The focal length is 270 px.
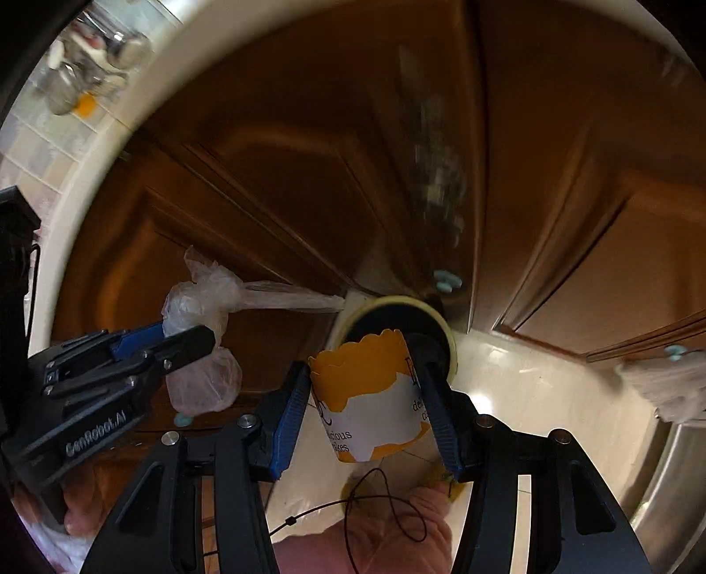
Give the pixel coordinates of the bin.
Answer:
(443, 324)

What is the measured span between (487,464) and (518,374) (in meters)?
0.698

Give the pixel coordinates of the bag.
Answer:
(203,384)

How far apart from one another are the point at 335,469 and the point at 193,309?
2.545ft

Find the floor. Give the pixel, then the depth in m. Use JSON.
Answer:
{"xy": [529, 389], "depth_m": 0.600}

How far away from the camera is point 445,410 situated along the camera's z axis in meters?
0.086

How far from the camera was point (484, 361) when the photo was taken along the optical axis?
664 millimetres

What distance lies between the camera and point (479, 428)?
0.072 metres

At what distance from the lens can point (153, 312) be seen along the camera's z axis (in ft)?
1.196

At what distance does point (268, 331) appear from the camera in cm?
66.0

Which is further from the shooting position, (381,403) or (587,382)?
(587,382)

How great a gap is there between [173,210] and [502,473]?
46.4 cm

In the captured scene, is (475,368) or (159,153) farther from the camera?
(475,368)

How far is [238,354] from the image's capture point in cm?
58.2

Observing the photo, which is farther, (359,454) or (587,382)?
(587,382)

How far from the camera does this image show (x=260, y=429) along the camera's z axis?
0.245 ft

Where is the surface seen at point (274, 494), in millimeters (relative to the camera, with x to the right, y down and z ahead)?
(-297, 677, 779)

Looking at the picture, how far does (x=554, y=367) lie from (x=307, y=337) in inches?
28.40

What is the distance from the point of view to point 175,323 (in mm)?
142

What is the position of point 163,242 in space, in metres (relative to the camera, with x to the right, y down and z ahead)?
(-0.301, -0.094, 0.345)
